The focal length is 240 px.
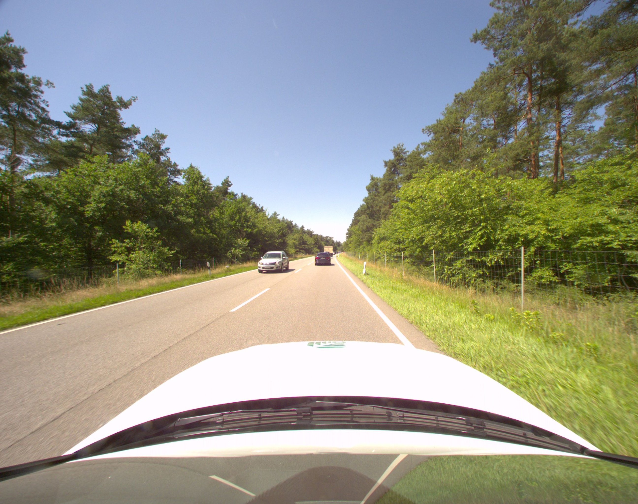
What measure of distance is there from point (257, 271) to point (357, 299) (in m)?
14.1

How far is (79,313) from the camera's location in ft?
20.6

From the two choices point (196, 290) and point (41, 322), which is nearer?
point (41, 322)

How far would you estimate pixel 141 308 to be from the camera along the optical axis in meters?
6.71

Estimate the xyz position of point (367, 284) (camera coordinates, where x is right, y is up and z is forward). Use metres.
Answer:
(1.96, -1.49, 10.73)

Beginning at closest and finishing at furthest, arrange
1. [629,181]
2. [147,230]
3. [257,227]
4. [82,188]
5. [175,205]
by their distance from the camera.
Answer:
1. [629,181]
2. [147,230]
3. [82,188]
4. [175,205]
5. [257,227]

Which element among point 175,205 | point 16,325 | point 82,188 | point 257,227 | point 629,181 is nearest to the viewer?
point 16,325

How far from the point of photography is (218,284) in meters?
11.5

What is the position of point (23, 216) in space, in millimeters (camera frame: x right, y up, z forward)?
(-17360, 1959, 13805)

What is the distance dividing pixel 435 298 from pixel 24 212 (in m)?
22.5

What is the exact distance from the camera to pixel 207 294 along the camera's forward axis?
8.92 m

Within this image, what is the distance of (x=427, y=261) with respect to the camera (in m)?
19.1

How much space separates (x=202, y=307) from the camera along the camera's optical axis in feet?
22.1

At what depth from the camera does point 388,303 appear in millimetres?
6979

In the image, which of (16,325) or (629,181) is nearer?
(16,325)

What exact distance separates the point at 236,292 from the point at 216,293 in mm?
699

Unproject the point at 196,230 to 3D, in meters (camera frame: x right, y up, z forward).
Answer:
(-15.29, 2.33, 28.77)

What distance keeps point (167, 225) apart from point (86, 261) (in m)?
10.6

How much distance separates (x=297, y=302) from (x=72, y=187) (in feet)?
65.3

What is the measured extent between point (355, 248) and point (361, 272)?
5409 centimetres

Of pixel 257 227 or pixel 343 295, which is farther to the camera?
pixel 257 227

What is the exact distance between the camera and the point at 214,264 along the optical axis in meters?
26.6

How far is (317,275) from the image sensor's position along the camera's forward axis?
1523 cm
